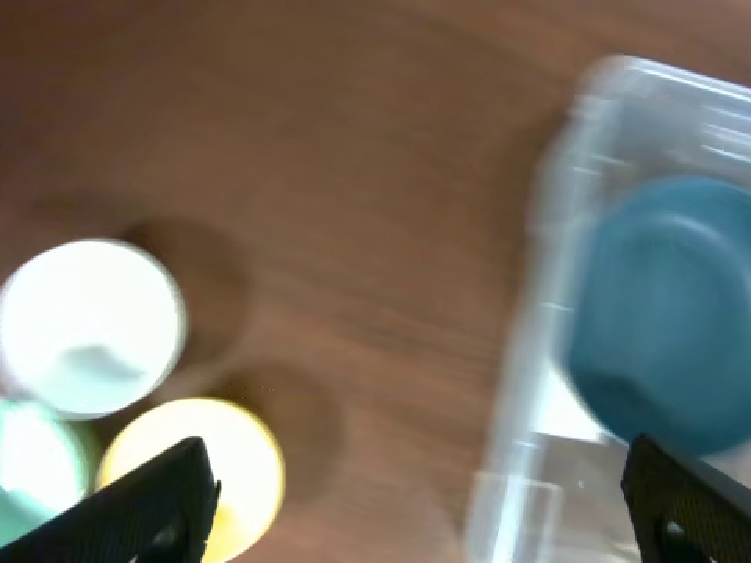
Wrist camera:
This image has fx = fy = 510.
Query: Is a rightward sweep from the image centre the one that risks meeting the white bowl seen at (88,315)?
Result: no
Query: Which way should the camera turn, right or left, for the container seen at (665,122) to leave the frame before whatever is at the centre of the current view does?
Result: left
